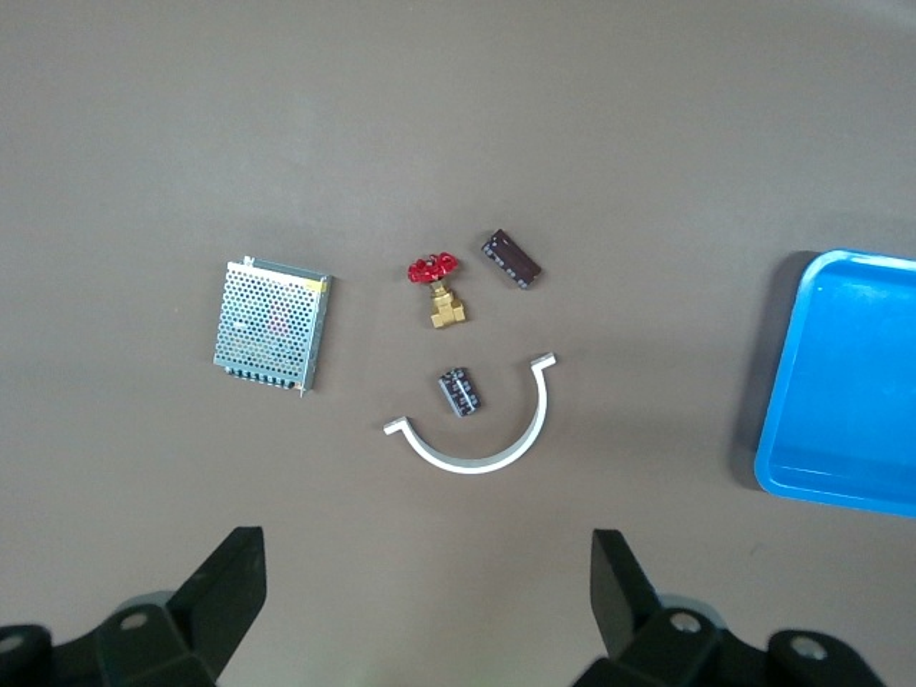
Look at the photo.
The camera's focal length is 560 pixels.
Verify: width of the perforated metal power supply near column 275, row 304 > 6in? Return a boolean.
false
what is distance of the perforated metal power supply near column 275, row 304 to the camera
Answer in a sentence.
It's 22.5in away.
